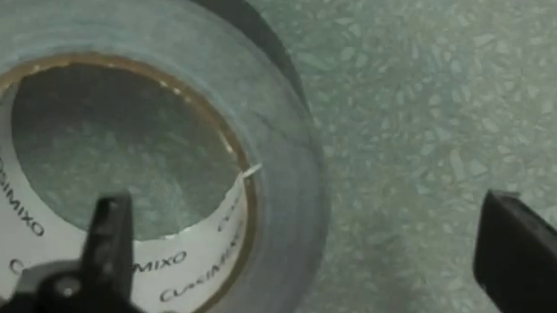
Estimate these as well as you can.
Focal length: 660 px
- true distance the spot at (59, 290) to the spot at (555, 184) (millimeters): 165
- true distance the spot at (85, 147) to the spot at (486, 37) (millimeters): 126
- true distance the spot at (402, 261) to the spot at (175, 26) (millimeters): 123
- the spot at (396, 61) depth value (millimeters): 202
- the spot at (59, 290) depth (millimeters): 110
